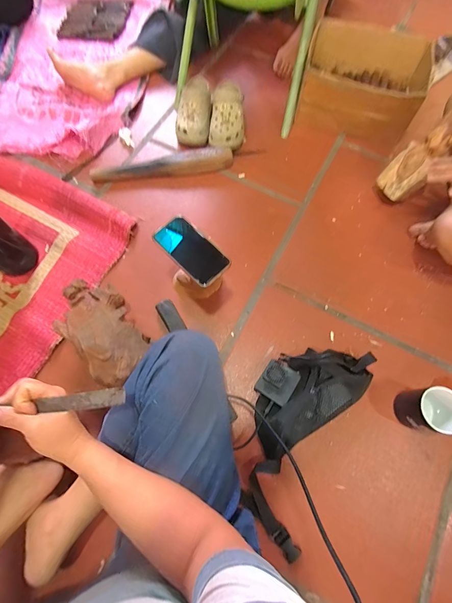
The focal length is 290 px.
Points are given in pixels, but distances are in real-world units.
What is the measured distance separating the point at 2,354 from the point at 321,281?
2.492 feet

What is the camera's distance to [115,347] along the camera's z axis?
577 mm

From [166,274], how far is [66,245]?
0.280 metres

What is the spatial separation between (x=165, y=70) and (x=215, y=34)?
0.205m

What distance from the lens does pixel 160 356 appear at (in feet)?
1.405

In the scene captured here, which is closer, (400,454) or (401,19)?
(400,454)

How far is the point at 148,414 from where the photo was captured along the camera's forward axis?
40.3 centimetres

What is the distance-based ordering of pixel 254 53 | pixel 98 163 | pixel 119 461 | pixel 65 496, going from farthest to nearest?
pixel 254 53, pixel 98 163, pixel 65 496, pixel 119 461

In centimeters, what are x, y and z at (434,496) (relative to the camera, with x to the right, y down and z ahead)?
(39.8, 37.0, 55.3)

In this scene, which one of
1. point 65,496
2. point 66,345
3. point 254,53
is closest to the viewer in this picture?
point 65,496

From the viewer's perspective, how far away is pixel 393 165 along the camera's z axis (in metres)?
0.725

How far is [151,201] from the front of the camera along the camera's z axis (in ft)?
2.565

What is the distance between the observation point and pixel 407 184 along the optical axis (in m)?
0.712

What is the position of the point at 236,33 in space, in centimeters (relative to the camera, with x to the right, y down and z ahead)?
(3.8, -92.7, 100.6)

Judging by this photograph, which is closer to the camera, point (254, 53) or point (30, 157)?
point (30, 157)

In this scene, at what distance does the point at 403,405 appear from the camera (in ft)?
1.980

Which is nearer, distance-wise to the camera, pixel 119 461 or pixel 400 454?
pixel 119 461

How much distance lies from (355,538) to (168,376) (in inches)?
19.05

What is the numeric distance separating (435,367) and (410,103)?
0.660 m

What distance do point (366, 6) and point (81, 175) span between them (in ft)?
3.988

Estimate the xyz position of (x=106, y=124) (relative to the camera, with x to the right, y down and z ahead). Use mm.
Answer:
(-345, -512, 842)

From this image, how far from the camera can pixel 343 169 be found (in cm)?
82.0

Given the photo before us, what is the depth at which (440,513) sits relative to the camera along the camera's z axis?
1.788 feet
